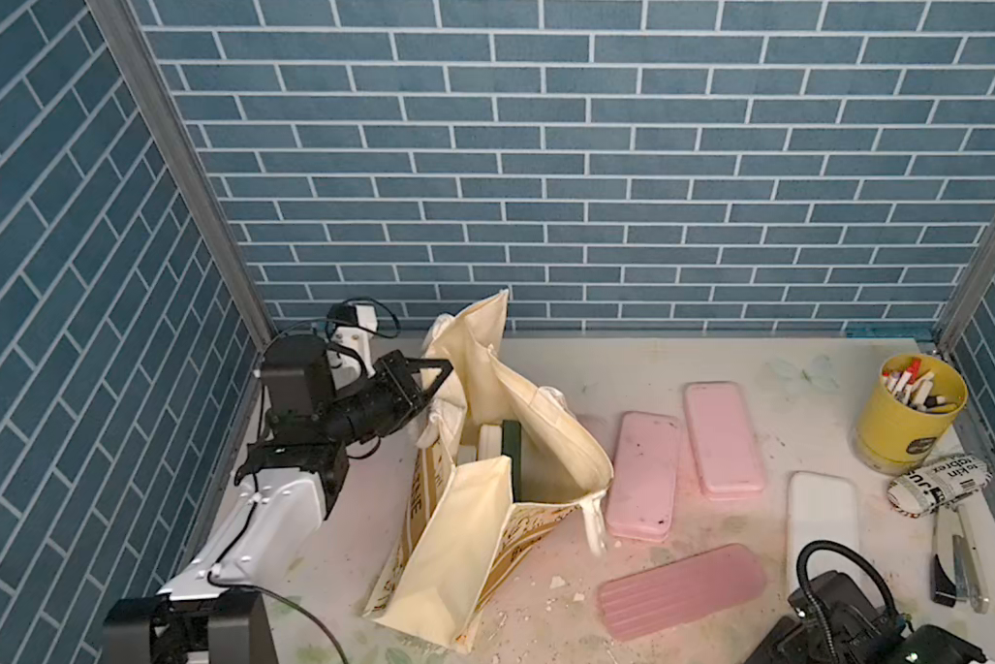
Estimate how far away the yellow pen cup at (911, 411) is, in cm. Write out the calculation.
Opposite edges: (887, 467), (935, 355)
Real size ≈ 17.1 cm
Size in the image = √((935 − 887)² + (467 − 355)²) = 122 px
Focal length ≈ 710 px
Distance from the camera = focal length × real size ÷ size in the image = 710 × 17.1 ÷ 122 = 99.5 cm
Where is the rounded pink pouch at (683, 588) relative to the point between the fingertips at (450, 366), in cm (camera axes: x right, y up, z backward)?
29.2, -29.1, -10.1
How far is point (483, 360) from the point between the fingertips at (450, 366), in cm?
4.3
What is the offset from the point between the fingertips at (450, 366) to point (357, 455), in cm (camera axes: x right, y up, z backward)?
-8.5, -9.8, 8.1
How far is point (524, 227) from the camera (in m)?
1.102
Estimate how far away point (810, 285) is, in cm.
119.7
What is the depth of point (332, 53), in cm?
89.8
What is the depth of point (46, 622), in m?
0.751
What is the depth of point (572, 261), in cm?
114.9
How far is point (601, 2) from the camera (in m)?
0.850
